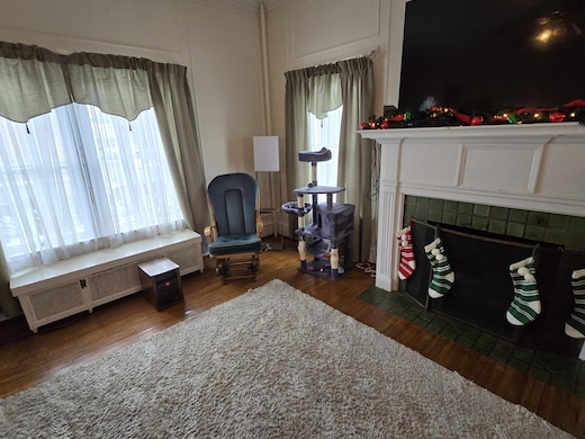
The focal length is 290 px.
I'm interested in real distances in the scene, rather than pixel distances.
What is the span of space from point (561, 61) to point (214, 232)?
9.79ft

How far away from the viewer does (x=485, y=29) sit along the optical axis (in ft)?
6.41

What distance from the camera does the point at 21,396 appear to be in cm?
168

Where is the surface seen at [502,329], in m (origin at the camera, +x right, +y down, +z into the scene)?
(1.48, 0.78, 1.99)

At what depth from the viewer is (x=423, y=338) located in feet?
6.70

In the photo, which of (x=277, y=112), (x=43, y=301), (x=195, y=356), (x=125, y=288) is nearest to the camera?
(x=195, y=356)

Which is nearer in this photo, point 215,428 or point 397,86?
point 215,428

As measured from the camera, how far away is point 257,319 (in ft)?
7.49

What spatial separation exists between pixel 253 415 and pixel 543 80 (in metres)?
2.60

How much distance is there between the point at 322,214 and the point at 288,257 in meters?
0.94

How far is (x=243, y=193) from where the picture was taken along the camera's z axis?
3.27m

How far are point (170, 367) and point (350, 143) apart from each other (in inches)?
97.5

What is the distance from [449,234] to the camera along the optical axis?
2152mm

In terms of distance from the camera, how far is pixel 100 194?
2718 millimetres

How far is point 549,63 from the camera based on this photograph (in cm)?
174

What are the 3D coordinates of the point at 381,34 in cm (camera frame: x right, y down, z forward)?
(81, -166, 260)

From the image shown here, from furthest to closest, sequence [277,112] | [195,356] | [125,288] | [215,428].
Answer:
[277,112]
[125,288]
[195,356]
[215,428]

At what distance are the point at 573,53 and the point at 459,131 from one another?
2.27 ft

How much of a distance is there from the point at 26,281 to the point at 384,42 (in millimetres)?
3529

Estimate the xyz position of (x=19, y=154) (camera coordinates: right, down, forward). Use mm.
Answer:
(-2133, -504, 2303)

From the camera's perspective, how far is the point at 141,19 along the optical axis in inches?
108

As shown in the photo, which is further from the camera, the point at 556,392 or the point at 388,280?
the point at 388,280
